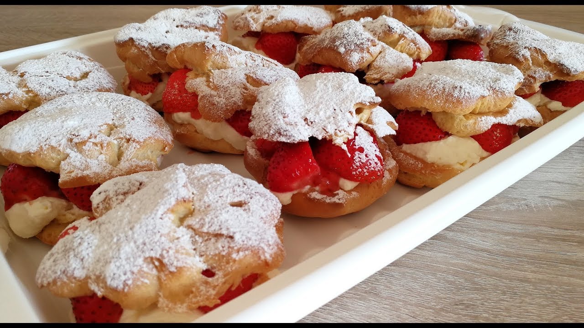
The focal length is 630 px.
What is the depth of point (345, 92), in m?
0.286
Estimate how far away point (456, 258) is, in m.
0.273
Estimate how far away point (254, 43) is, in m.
0.411
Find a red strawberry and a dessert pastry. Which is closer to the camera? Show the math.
Red strawberry: pixel (349, 161), depth ≈ 28.0 cm
Dessert pastry: pixel (166, 246), depth ≈ 22.0 cm
Depths: 22.0 < 28.0
Closer to the camera: dessert pastry
